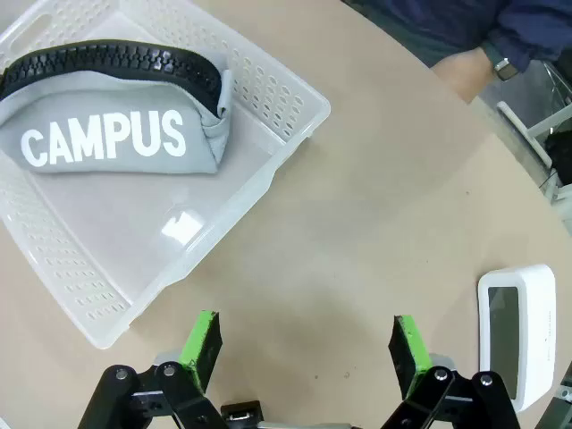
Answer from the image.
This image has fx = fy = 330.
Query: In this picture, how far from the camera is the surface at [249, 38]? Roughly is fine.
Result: approx. 11 inches
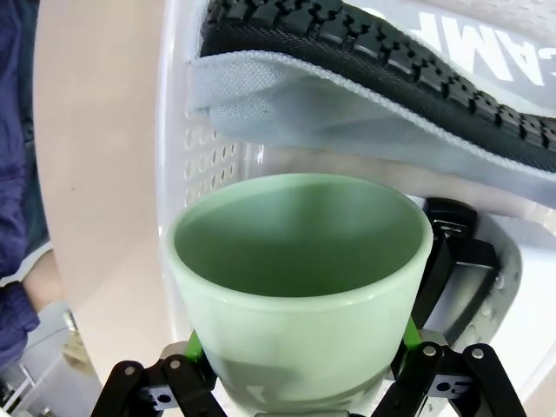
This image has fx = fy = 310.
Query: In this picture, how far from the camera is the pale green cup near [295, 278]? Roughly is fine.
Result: approx. 6 inches
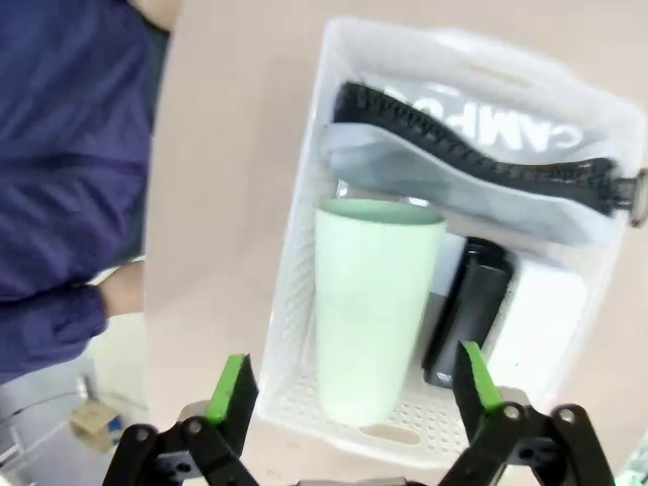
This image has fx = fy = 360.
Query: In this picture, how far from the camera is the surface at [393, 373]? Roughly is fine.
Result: approx. 9 inches
